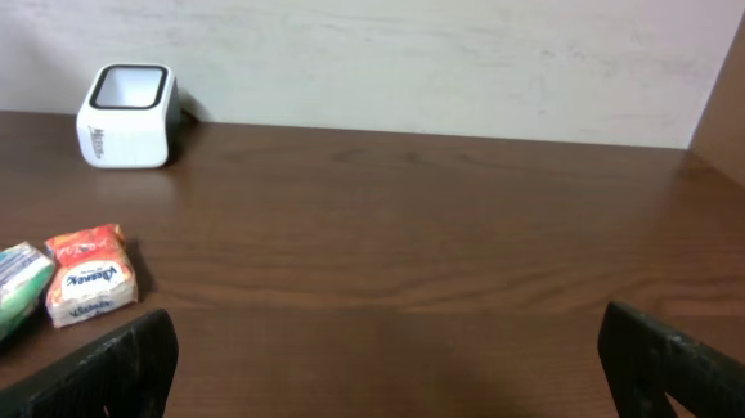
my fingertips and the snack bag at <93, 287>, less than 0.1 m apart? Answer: Nope.
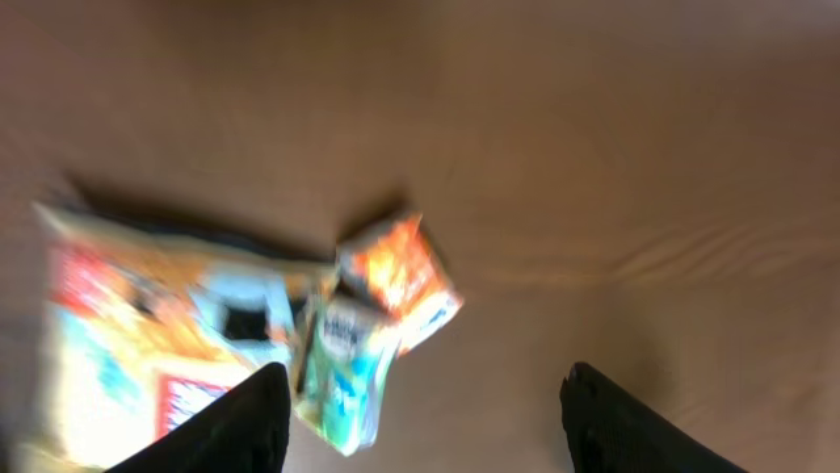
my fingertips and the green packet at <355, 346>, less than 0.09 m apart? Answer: Nope.
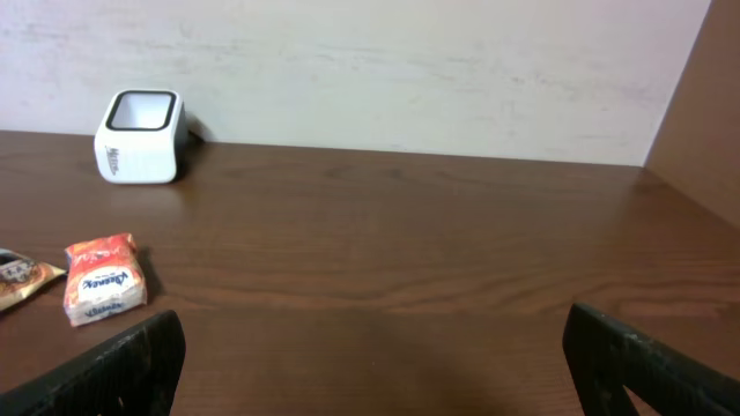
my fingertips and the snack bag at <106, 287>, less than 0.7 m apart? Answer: Yep.
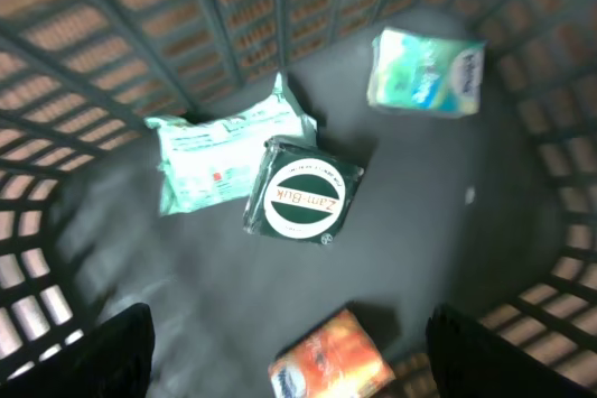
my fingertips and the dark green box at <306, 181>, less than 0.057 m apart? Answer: Nope.
